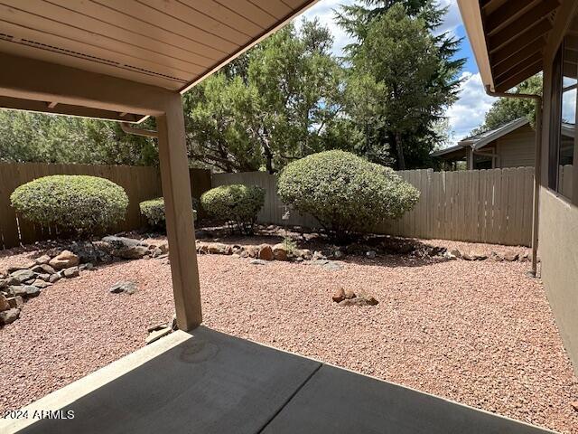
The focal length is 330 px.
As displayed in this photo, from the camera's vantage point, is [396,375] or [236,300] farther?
[236,300]

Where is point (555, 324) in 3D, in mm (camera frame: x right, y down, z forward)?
(2378, 954, 2939)

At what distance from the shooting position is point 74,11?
150 cm

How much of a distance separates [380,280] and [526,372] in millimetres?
2192

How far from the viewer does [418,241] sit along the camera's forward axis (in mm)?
6691

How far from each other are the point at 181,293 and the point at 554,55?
458 cm

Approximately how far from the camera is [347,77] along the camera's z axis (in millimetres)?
10930

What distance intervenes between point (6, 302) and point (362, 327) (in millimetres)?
3989

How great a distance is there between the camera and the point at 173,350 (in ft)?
8.59

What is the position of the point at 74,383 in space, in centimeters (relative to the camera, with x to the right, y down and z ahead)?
(-147, 114, 227)

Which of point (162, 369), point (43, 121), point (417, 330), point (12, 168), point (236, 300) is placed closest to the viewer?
point (162, 369)

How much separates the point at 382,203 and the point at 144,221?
20.9 ft

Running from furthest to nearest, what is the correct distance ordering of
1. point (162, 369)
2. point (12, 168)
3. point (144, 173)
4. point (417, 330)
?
1. point (144, 173)
2. point (12, 168)
3. point (417, 330)
4. point (162, 369)

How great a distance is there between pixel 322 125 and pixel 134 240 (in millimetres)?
6263

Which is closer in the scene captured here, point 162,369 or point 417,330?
point 162,369

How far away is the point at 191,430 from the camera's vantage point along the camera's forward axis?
1770 millimetres

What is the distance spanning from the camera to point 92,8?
151 cm

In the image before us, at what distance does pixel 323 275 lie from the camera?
4758 mm

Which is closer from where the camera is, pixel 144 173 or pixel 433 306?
pixel 433 306

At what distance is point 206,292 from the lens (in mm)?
4211

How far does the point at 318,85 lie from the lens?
9352 mm

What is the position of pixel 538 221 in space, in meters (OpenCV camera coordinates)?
(3.51, 0.06, 4.63)

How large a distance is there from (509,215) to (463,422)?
5.43 metres
